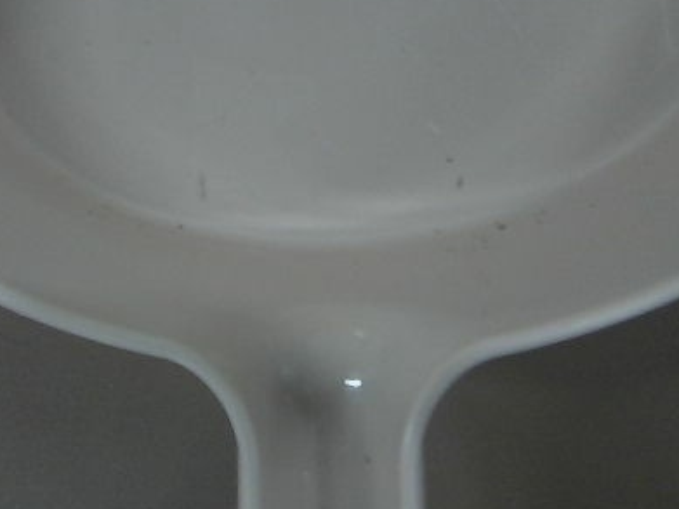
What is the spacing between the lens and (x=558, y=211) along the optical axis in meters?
0.179

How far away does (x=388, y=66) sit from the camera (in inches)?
7.55

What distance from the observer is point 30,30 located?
0.192 meters

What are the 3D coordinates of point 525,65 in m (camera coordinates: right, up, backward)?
(0.043, 0.044, -0.191)

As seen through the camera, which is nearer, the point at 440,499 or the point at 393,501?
the point at 393,501

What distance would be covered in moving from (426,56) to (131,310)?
91mm

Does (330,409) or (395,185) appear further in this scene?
(395,185)

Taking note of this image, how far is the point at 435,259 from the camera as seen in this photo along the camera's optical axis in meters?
0.175

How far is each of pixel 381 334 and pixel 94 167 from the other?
3.33 inches

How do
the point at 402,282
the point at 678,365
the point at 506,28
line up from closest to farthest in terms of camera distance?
the point at 402,282 < the point at 506,28 < the point at 678,365

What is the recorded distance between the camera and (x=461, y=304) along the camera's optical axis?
0.518ft

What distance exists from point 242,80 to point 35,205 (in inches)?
2.25

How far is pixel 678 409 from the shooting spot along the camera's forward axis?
0.218 m

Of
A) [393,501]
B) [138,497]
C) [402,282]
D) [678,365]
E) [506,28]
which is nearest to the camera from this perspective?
[393,501]

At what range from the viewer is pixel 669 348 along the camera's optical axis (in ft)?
0.702

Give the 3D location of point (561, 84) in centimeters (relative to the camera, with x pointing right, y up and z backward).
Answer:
(5.1, 4.0, -19.0)

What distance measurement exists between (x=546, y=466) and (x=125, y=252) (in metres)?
0.127

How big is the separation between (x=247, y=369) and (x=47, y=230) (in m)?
0.057

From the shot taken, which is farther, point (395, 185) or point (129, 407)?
point (129, 407)

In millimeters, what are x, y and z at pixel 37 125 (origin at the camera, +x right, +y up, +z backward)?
(-74, 32, -192)

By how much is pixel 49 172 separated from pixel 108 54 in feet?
0.107

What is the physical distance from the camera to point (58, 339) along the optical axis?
230 millimetres

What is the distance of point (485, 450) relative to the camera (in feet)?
0.741
